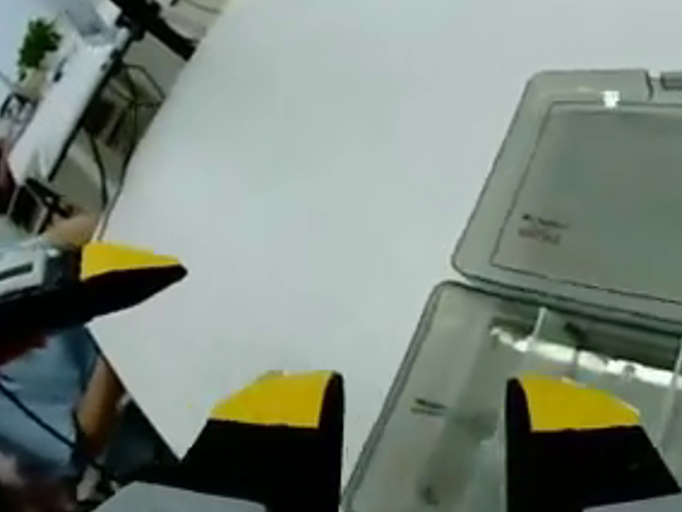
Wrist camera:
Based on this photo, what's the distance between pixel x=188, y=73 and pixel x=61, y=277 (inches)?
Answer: 22.8 in.
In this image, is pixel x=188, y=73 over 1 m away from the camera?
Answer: No.
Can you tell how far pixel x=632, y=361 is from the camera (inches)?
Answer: 7.3 in.
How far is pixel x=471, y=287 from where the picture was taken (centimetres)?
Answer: 20.8 cm.
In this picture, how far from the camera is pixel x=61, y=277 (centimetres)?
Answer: 20.3 cm.
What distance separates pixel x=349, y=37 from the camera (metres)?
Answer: 0.435 m.
